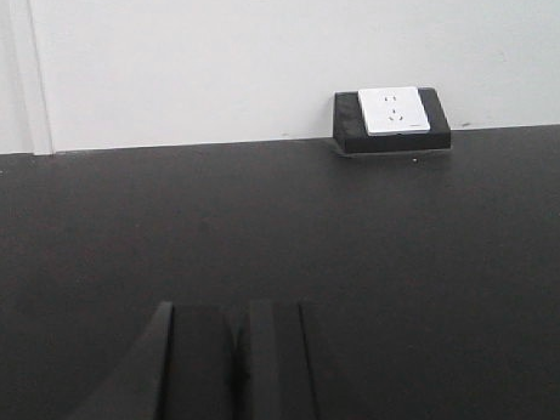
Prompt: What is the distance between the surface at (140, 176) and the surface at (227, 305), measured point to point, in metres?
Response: It's about 0.337 m.

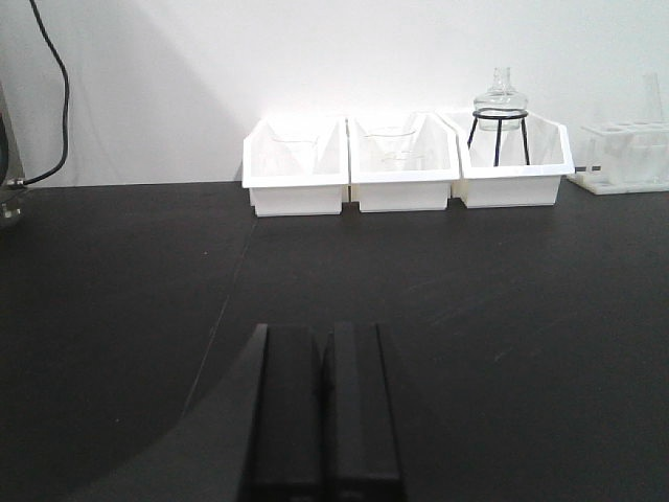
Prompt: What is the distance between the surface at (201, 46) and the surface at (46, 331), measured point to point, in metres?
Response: It's about 0.553 m.

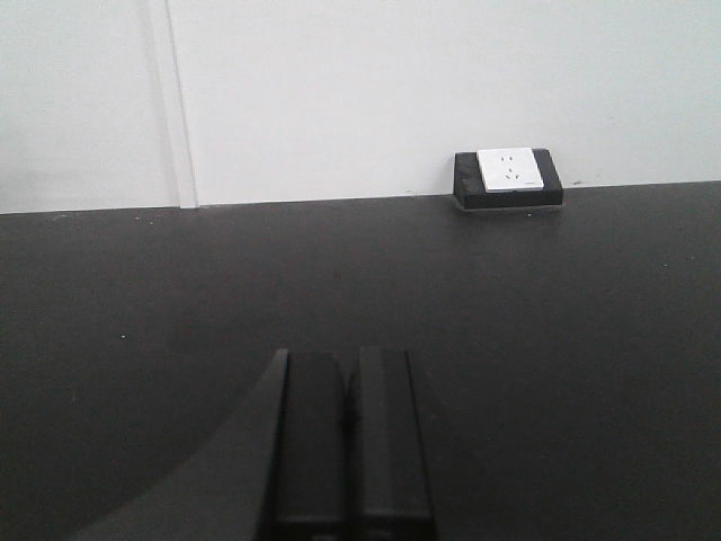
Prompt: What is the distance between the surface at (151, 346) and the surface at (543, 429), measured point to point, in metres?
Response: It's about 0.321 m.

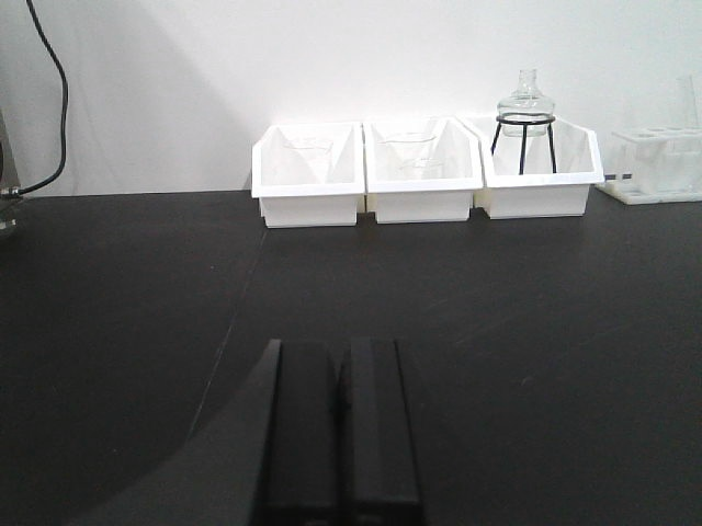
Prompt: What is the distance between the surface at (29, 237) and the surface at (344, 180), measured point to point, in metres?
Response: It's about 0.451 m.

